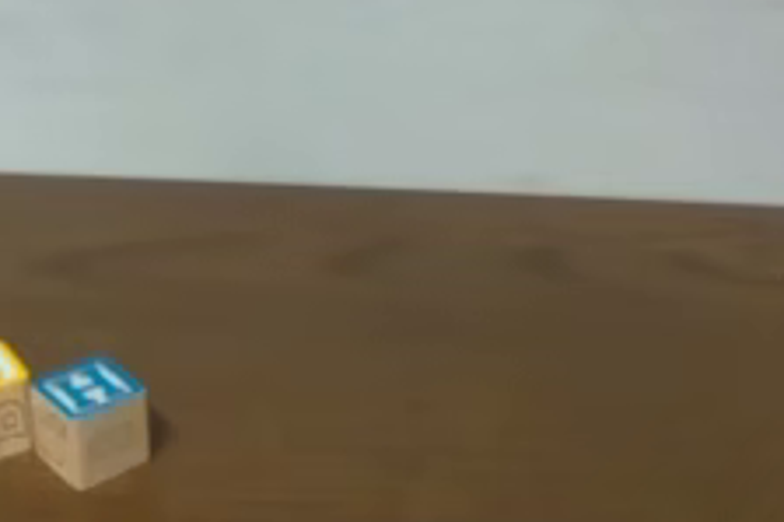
the blue-marked cube at (92,404) width = 3.7 cm
the blue-marked cube at (92,404) depth value = 37.5 cm
